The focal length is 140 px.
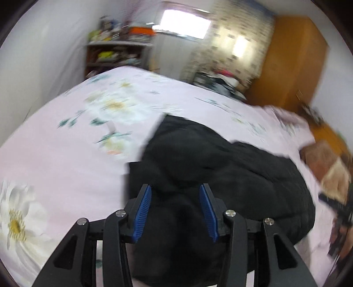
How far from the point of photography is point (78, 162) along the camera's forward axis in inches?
7.97

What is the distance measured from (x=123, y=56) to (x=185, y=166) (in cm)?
157.9

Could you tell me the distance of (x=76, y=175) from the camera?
0.186 m

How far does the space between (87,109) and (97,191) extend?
0.789ft

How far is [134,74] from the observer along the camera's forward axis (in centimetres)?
70.6

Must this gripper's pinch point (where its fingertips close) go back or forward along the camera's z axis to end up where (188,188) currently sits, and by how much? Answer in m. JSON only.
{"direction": "forward", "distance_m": 0.031}

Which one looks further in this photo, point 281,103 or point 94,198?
point 281,103

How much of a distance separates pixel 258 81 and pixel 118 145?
192.5 cm

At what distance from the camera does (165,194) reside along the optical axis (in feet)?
0.512

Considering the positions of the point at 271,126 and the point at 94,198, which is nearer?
the point at 94,198

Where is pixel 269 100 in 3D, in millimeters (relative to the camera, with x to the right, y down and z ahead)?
(1106, -589, 1219)

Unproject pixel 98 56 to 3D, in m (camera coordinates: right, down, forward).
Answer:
(-0.834, -1.052, 1.062)

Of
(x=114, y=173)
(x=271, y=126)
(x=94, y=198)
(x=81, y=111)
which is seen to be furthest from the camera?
(x=271, y=126)

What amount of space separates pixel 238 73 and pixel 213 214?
2.005m

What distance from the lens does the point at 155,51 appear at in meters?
1.374

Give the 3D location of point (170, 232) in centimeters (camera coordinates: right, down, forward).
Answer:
(-0.4, 8.5, 12.5)

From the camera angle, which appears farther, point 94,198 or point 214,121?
point 214,121

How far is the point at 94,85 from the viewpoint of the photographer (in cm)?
41.6

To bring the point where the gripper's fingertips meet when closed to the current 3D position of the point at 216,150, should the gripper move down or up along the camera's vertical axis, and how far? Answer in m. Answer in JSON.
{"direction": "up", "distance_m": 0.037}

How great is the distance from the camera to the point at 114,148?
26.3 centimetres

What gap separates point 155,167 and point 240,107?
94.7 cm

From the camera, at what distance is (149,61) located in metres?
1.368

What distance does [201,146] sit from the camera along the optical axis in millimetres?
201

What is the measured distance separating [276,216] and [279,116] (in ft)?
4.268

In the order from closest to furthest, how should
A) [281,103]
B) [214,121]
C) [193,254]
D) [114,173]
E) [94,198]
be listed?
[193,254]
[94,198]
[114,173]
[214,121]
[281,103]

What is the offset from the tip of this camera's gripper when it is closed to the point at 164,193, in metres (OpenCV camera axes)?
(-0.011, 0.015, 0.026)

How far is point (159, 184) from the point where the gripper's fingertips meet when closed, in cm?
3.7
